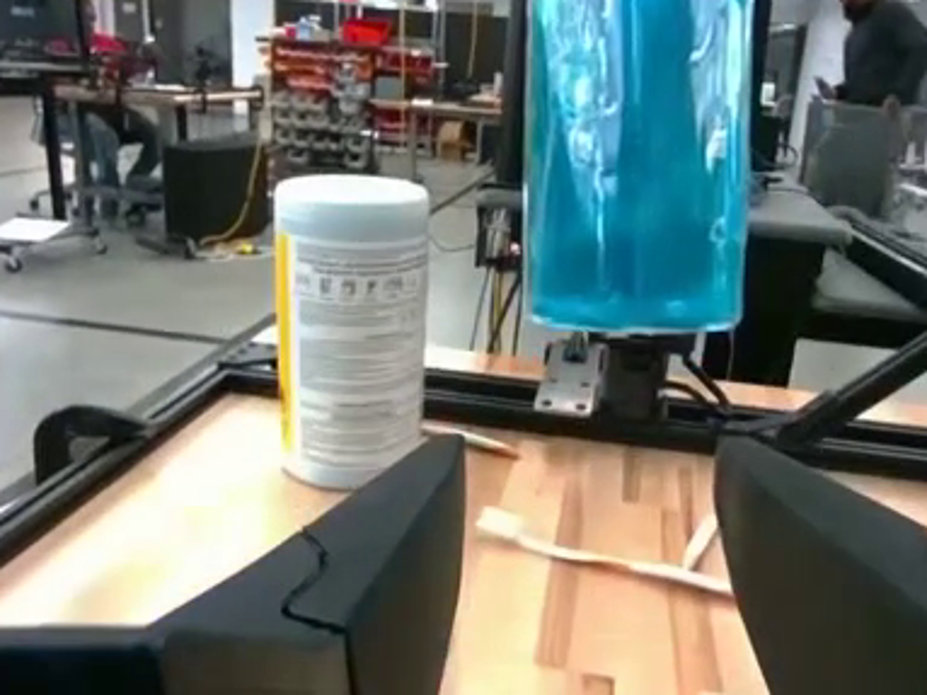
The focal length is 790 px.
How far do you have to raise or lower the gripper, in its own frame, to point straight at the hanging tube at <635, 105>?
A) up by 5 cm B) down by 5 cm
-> A
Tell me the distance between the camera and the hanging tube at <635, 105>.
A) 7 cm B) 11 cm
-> A
